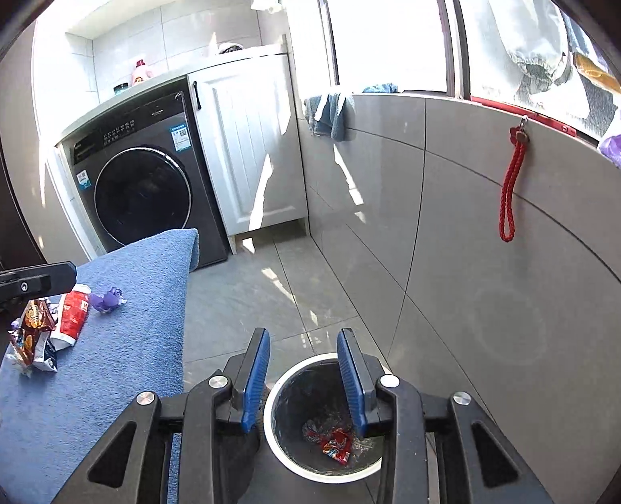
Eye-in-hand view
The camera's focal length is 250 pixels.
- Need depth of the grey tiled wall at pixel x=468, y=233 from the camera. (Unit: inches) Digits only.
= 11.4
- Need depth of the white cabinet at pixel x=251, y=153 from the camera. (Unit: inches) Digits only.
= 37.8
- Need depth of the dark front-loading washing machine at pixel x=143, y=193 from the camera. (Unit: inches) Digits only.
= 33.0
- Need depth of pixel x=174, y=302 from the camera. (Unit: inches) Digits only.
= 12.4
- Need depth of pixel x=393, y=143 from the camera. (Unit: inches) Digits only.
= 15.6
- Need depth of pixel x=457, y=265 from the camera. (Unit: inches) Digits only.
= 12.8
